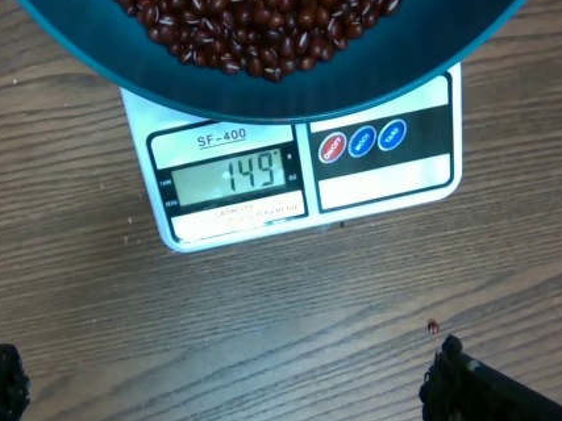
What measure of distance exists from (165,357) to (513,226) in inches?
8.19

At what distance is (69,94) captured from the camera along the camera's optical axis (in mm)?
202

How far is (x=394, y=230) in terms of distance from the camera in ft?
0.79

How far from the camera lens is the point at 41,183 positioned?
208 mm

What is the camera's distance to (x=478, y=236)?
0.812ft

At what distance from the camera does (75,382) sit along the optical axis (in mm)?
233

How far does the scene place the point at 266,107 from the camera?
132mm

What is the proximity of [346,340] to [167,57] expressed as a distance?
18.0cm

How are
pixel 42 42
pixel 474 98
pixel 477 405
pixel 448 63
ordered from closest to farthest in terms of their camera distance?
pixel 477 405 → pixel 448 63 → pixel 42 42 → pixel 474 98

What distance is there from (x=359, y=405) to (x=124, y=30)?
237 millimetres

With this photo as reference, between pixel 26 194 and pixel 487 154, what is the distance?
0.24 m

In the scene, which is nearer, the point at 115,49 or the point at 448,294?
the point at 115,49

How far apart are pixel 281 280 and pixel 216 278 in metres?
0.04

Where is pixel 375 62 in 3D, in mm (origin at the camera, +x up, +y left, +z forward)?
(51, -32, 152)

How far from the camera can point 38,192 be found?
209 millimetres

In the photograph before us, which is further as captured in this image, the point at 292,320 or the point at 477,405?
the point at 292,320

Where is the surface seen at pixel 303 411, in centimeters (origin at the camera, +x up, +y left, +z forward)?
(-12.1, -1.3, 25.6)

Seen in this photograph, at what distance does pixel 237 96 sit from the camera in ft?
0.46

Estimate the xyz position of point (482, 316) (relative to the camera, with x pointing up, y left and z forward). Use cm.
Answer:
(-6.1, -11.5, 25.8)

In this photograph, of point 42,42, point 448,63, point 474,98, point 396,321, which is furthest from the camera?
point 396,321

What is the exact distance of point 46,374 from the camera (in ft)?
0.75

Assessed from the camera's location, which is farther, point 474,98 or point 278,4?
point 474,98
